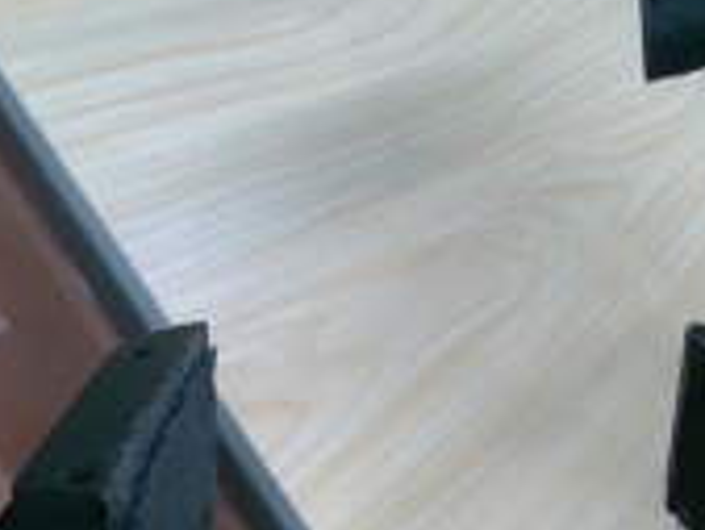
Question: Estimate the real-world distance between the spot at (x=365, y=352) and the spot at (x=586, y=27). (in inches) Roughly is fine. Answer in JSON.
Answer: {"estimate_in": 11}

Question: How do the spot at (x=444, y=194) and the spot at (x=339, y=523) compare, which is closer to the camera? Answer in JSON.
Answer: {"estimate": "spot at (x=339, y=523)"}

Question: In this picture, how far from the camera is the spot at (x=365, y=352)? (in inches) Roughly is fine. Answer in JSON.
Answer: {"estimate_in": 12}

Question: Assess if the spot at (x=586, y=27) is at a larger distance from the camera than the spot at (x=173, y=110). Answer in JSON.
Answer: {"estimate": true}

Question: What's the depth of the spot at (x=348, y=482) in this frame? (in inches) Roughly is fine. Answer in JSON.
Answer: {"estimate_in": 11}

